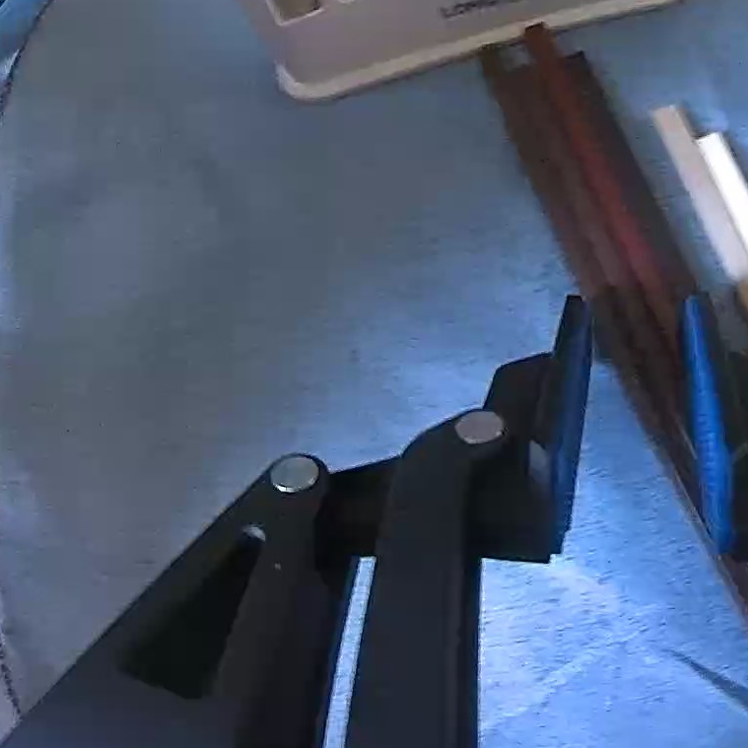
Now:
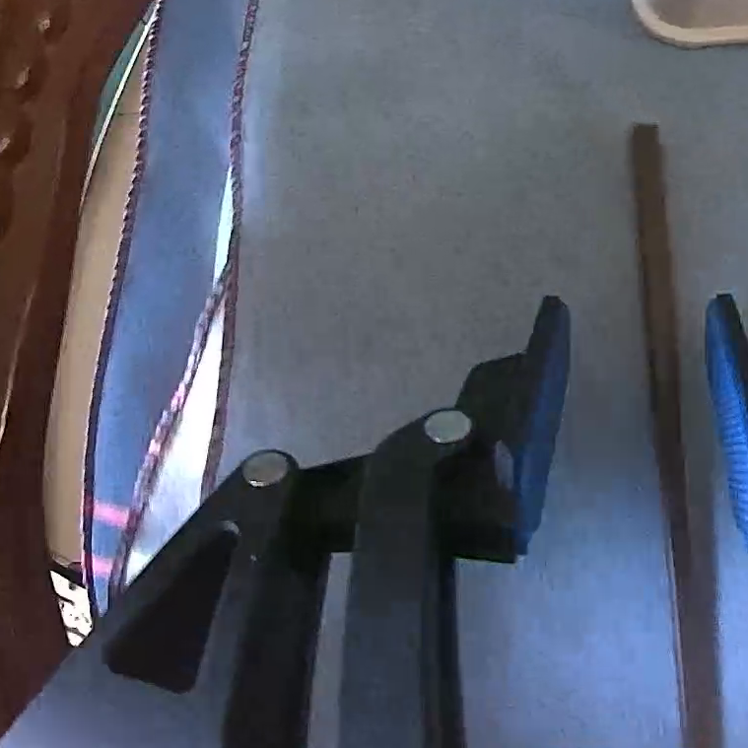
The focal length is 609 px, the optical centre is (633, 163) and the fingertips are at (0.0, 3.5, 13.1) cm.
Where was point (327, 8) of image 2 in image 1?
[42, 132]
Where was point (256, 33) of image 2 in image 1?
out of view
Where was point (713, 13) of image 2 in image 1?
[329, 63]
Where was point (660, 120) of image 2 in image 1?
[306, 182]
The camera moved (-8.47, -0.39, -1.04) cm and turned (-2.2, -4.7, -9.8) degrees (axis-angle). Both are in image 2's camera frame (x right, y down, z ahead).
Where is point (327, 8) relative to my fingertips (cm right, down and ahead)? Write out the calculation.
In image 1: (42, 132)
Lens distortion: too large to triangulate
Depth: about 16.4 cm
Right of the camera: about -9.3 cm
Down from the camera: about -4.7 cm
From the fingertips = (right, down, depth) - fingertips = (-9.3, -4.7, 16.4) - (0.0, 3.5, 13.1) = (-9.3, -8.2, 3.3) cm
Would the fingertips close on that exact spot? no
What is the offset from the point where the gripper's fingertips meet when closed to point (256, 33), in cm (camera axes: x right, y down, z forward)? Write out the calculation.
In image 1: out of view, so can't triangulate
Depth: about 15.9 cm
Right of the camera: about -11.7 cm
Down from the camera: about -4.0 cm
From the fingertips = (right, down, depth) - fingertips = (-11.7, -4.0, 15.9) - (0.0, 3.5, 13.1) = (-11.7, -7.5, 2.8) cm
Would the fingertips close on that exact spot? no
